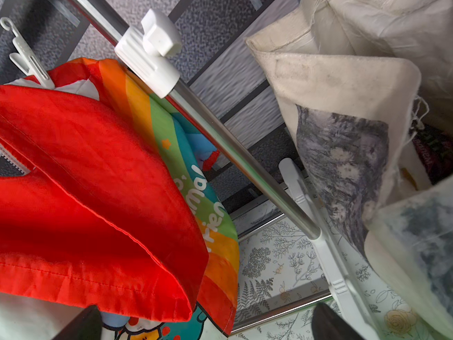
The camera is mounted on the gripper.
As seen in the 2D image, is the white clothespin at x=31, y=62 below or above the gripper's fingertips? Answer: In the 2D image, the white clothespin at x=31, y=62 is above the gripper's fingertips.
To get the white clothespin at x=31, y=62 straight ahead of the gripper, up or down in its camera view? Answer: Nudge it up.
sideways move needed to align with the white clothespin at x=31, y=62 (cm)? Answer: It's 19.8 cm left.
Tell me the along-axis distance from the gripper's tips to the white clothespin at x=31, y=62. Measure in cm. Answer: Close to 23.1 cm.
